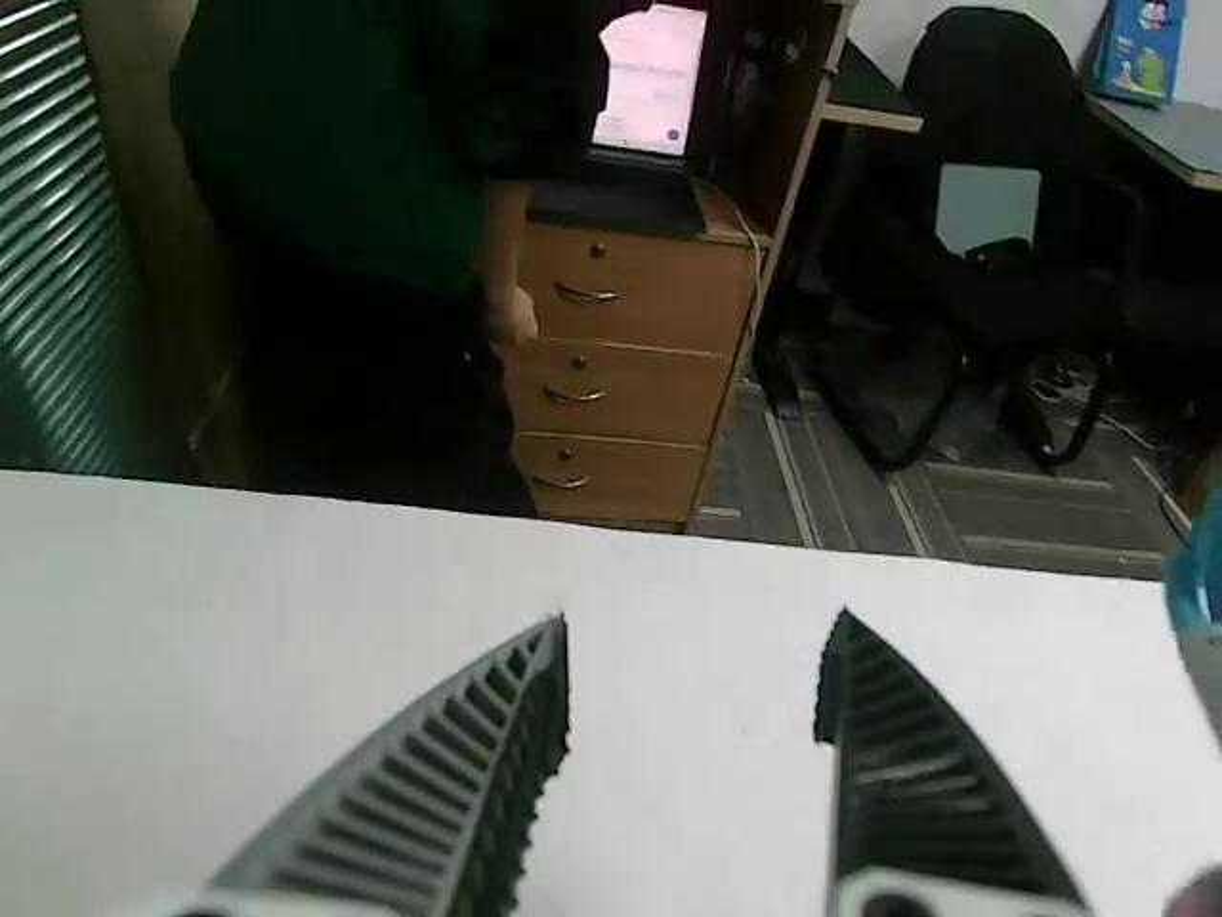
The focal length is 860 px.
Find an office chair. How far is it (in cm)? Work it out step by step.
Position in the image: (993, 230)
Endpoints: (838, 217), (1127, 281)
Size in pixels = √((1127 - 838)² + (281 - 217)²) = 296 px
Real size ≈ 53.5 cm
Depth = focal length × real size / size in pixels = 860 × 53.5 / 296 = 155.4 cm
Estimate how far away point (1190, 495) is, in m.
1.89
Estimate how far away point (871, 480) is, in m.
1.78
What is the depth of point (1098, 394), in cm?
171.9
